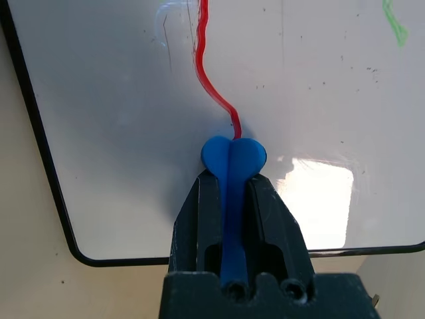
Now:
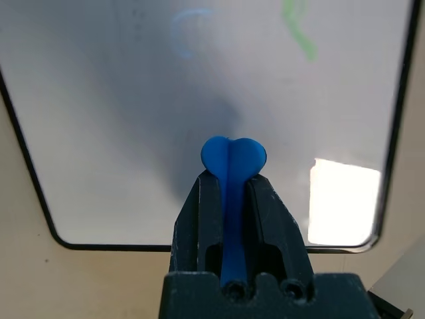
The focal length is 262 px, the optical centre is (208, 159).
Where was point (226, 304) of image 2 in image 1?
on the gripper
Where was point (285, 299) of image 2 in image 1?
on the gripper
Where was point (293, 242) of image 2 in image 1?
on the gripper
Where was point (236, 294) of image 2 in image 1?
on the gripper
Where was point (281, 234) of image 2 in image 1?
on the gripper
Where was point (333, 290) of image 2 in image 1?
on the gripper
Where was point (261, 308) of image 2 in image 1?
on the gripper
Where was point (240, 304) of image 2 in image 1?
on the gripper
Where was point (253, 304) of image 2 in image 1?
on the gripper
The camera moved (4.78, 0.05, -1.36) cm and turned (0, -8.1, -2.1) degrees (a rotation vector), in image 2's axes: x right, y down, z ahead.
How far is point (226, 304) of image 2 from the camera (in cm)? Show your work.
Same point in image 1: it moves with the camera, so can't triangulate
Estimated depth ≈ 5.7 cm
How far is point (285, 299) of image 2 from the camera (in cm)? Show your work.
Same point in image 1: it moves with the camera, so can't triangulate
Estimated depth ≈ 5.9 cm
